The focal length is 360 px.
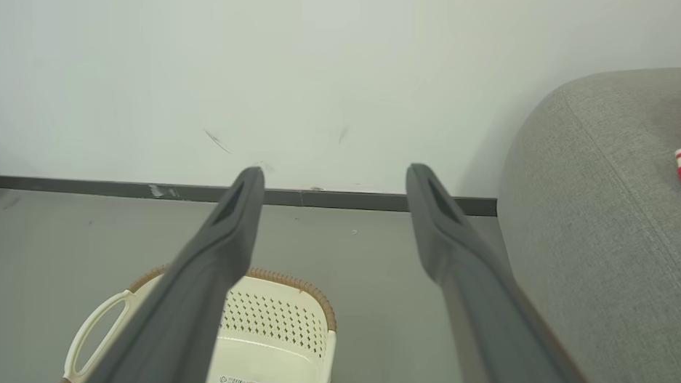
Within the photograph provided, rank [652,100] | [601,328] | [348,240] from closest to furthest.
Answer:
[601,328] → [652,100] → [348,240]

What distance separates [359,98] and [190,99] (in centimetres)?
30.0

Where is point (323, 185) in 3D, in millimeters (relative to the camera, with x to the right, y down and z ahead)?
(-35, -12, 714)

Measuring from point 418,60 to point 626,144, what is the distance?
0.273 metres

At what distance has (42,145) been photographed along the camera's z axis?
765 millimetres

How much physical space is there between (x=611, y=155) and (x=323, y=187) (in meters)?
0.477

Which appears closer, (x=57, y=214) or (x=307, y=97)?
(x=307, y=97)

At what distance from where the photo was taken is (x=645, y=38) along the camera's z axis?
440mm

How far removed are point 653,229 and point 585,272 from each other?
64 millimetres

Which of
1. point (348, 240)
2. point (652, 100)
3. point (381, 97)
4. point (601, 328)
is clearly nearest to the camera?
point (601, 328)

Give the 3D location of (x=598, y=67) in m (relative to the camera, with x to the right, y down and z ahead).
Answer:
(0.331, -0.159, 0.473)

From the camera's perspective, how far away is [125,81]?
610mm

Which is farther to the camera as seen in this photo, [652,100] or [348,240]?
[348,240]

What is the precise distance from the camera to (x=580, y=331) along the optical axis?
312mm

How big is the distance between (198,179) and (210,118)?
0.563ft

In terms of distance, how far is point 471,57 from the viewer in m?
0.494

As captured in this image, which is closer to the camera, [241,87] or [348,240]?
[241,87]

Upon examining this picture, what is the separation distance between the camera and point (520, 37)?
1.526 ft

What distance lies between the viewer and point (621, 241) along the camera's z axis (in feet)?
0.931

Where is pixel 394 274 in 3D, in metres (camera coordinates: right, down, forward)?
(0.089, 0.139, 0.634)

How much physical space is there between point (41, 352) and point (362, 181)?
2.004 ft

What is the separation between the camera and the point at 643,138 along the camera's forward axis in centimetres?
31.2

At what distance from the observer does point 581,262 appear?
1.043 ft
